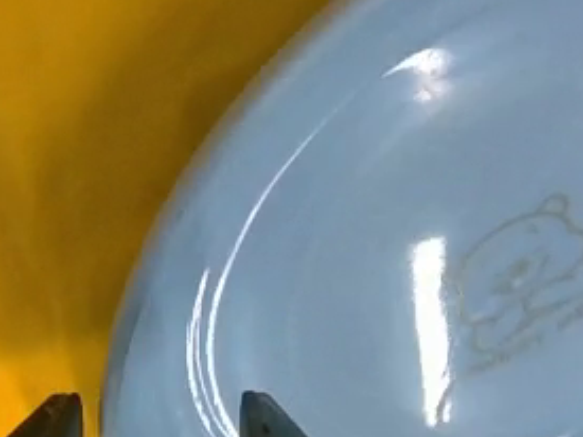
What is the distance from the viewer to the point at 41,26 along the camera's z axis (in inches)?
4.79

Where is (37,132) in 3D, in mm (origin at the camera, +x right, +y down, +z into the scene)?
(-41, -14, 131)

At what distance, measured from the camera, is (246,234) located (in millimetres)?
150

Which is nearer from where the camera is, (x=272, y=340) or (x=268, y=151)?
(x=268, y=151)

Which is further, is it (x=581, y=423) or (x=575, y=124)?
(x=581, y=423)

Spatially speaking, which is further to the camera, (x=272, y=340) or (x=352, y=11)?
(x=272, y=340)

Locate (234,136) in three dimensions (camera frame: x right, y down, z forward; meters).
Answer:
(-0.010, -0.013, 0.138)

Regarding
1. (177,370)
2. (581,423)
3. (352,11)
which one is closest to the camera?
(352,11)

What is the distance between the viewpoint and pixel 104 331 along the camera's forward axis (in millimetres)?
160

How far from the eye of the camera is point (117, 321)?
0.494 feet

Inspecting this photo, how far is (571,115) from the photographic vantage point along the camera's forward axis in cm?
16.9

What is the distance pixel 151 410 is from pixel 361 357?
5.2 centimetres

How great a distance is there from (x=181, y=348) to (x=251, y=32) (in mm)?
58

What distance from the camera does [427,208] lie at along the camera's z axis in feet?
0.552

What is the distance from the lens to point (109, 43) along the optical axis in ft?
0.420

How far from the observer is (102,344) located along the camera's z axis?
161mm

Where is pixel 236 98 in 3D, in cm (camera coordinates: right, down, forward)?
(-1.0, -2.0, 14.1)

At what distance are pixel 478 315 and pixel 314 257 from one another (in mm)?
50

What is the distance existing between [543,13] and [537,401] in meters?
0.110

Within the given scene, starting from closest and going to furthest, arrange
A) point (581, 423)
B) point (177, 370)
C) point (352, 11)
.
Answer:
point (352, 11) < point (177, 370) < point (581, 423)

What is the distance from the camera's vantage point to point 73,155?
0.136 metres

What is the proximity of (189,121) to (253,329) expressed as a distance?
0.046 meters

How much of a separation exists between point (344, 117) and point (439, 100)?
0.019m
